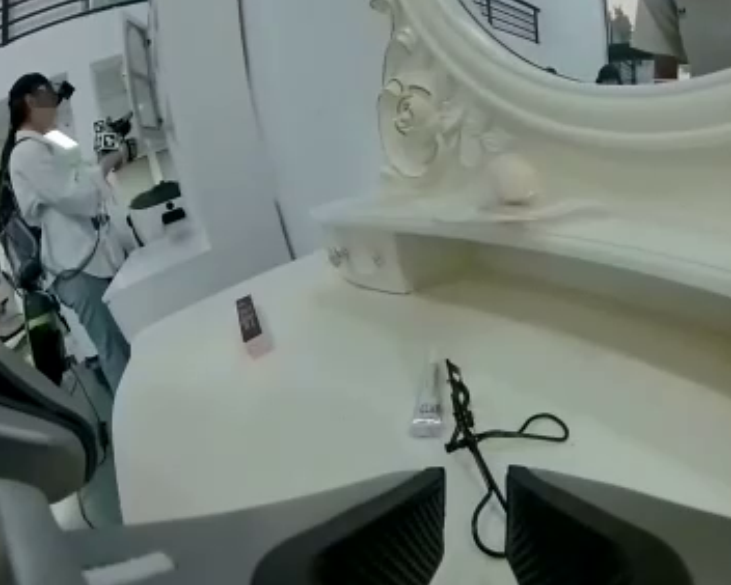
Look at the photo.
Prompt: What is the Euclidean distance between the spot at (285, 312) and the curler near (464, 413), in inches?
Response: 10

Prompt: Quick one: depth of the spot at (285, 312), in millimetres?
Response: 379

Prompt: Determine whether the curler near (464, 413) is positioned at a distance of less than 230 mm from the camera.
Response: Yes.

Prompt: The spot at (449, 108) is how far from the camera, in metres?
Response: 0.32

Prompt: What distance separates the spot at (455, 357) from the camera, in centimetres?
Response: 22

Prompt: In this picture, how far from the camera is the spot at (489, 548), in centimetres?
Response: 10

